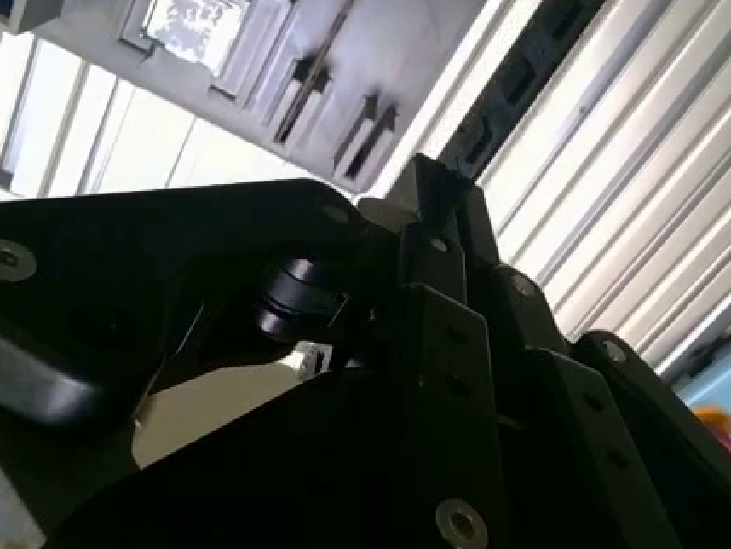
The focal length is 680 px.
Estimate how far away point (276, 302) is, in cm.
10.5
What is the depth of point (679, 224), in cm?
35.4
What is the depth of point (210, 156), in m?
0.34
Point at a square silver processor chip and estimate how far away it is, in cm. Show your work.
Pixel: (195, 19)
Edge pixels: (152, 0), (234, 38)
Apparent size = sqrt((234 - 152)^2 + (38 - 0)^2) = 90 px
Physical size: about 3.6 cm
Depth = focal length * physical size / apparent size = 680 * 3.6 / 90 = 27.2 cm
